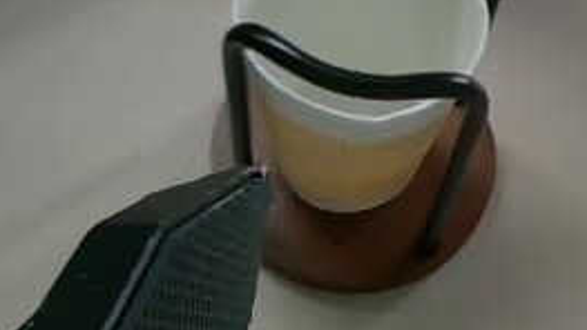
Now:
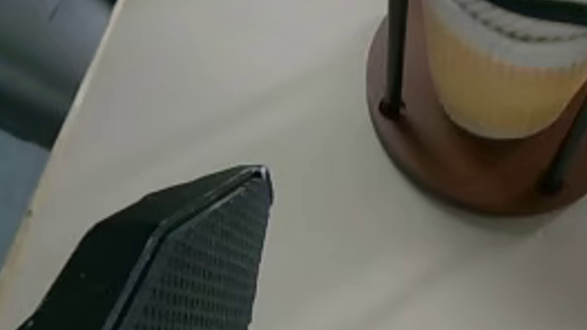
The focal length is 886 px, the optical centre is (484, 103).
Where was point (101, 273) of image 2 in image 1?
on the gripper
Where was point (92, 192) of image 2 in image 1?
out of view
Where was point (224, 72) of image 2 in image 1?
[48, 137]
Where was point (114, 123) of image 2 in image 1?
out of view
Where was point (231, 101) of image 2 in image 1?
[56, 167]
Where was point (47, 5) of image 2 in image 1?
out of view
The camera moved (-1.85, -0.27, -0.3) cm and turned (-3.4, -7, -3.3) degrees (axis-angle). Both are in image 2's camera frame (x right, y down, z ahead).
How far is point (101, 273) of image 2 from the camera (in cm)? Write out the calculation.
In image 1: it moves with the camera, so can't triangulate
Depth by eye ≈ 7.1 cm
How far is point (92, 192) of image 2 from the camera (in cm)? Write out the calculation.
In image 1: out of view, so can't triangulate
Depth by eye ≈ 31.1 cm
